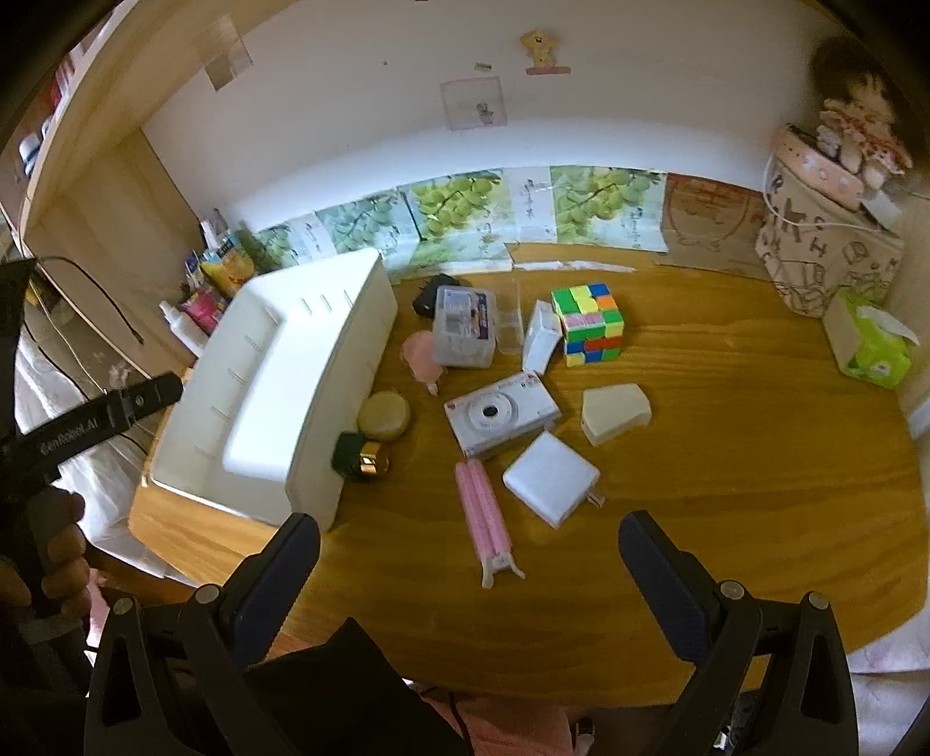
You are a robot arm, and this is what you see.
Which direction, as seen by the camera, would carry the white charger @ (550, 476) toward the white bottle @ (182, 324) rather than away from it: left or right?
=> left
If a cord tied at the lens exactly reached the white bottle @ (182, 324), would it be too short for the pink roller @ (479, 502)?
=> no
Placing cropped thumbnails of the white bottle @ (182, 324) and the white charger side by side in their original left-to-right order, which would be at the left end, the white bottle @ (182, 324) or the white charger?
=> the white bottle
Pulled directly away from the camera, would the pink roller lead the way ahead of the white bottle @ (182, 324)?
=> no
